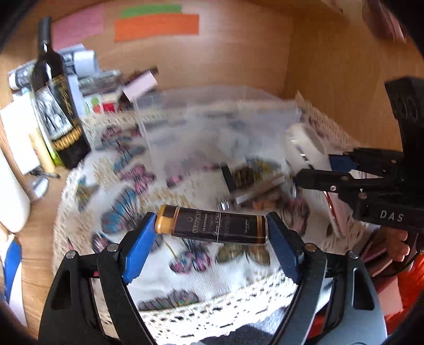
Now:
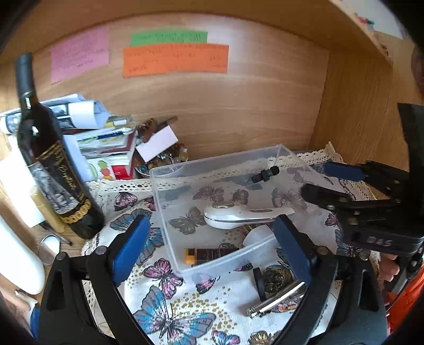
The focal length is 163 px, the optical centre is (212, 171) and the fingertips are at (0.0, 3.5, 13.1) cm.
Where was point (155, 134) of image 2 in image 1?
[139, 77]
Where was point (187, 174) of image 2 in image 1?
[164, 108]
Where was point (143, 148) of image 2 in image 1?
[128, 89]
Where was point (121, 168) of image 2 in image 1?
[110, 106]
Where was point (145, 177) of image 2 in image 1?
[129, 112]
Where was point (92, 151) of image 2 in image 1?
[89, 88]
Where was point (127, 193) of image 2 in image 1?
[113, 126]
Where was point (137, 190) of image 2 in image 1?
[122, 123]
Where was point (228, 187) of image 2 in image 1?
[202, 121]
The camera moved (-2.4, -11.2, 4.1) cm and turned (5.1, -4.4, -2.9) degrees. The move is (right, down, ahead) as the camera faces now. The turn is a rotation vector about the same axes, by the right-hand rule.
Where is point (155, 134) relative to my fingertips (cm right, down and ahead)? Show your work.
Same point in image 1: (139, 77)
Lens distortion: too large to triangulate
Depth ≈ 26.3 cm
Right of the camera ≈ -9.6 cm
Down from the camera ≈ -6.4 cm
From the fingertips = (right, down, depth) − fingertips = (-9.6, -6.4, 26.3) − (0.0, 3.5, 13.1) = (-9.6, -9.9, 13.2) cm
Between the fingers? no
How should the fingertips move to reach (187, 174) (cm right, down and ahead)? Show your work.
Same point in image 1: (164, 108)
Lens distortion: too large to triangulate
Depth ≈ 28.5 cm
Right of the camera = (x − centre x) × depth / focal length = (187 − 212) × 28.5 / 163 = -4.4 cm
Down from the camera = (y − centre y) × depth / focal length = (174 − 171) × 28.5 / 163 = 0.5 cm
From the fingertips = (right, down, depth) − fingertips = (-4.4, 0.5, 28.5) − (0.0, 3.5, 13.1) = (-4.4, -3.0, 15.4) cm
Between the fingers? no
